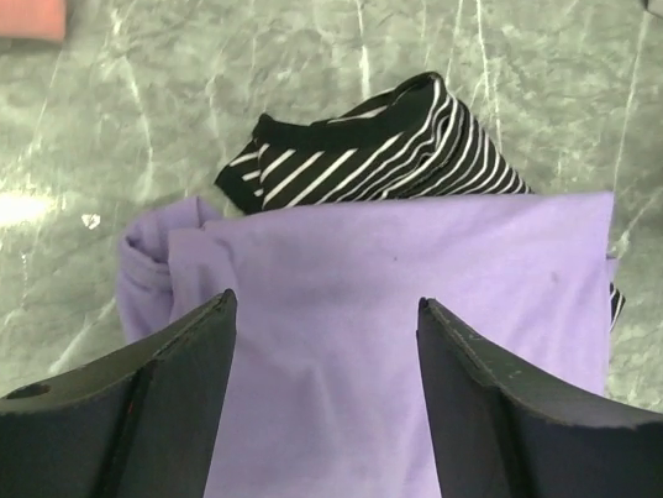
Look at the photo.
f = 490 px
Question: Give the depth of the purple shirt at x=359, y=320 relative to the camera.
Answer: ~0.241 m.

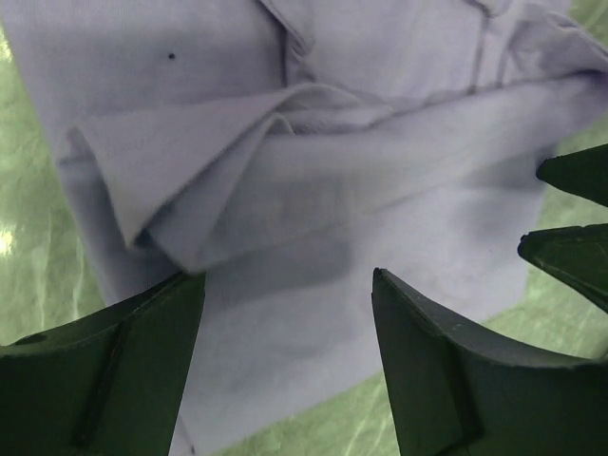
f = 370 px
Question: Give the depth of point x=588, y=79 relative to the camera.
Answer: ~0.236 m.

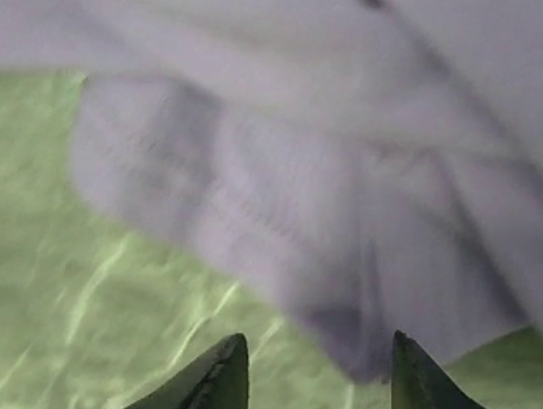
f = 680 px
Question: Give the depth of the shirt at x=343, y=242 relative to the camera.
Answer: ~0.159 m.

